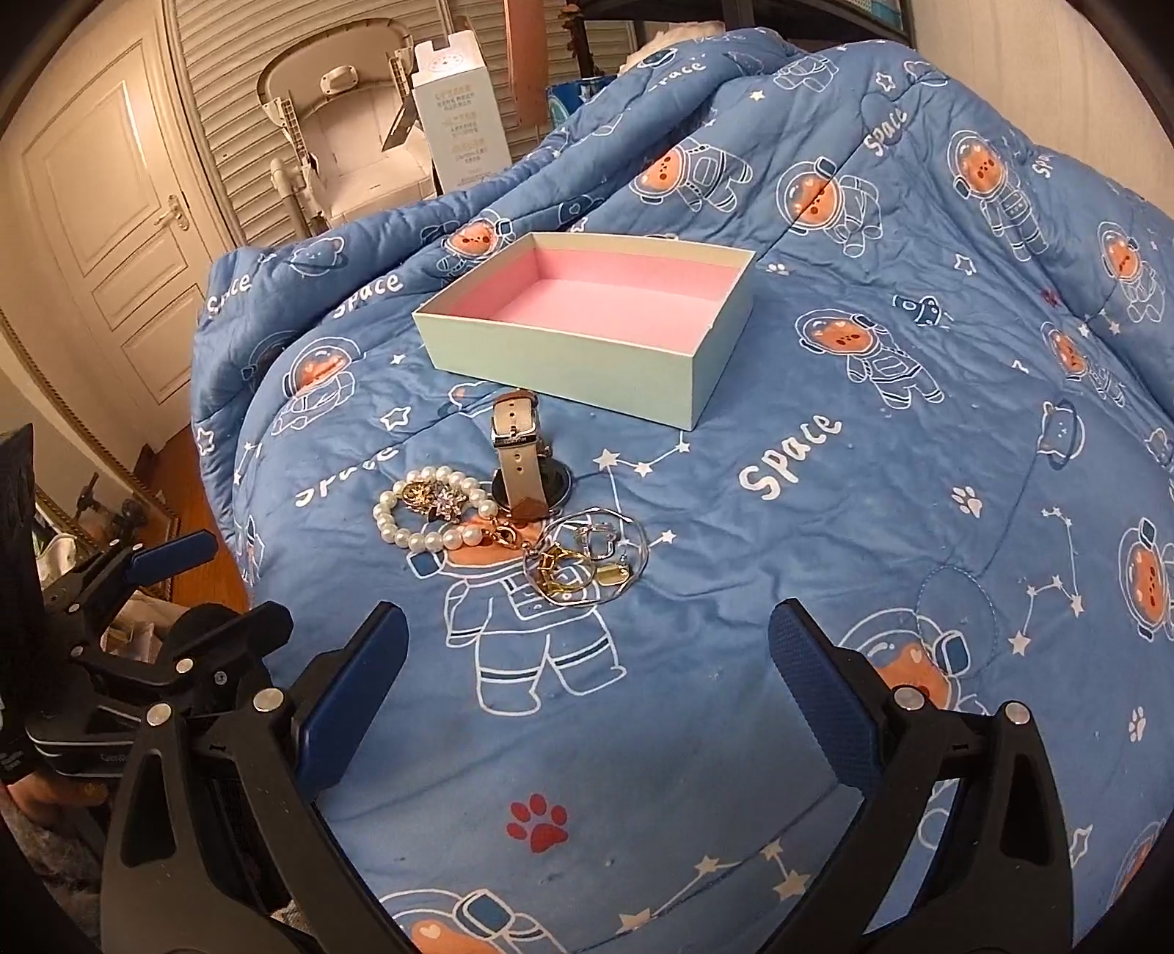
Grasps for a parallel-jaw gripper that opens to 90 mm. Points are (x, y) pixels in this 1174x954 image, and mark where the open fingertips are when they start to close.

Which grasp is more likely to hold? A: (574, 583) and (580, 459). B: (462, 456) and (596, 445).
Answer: B

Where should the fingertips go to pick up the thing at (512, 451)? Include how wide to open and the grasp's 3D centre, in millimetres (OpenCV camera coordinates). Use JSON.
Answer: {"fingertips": [[483, 470], [569, 461]], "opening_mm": 41, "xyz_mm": [-28, -4, 206]}

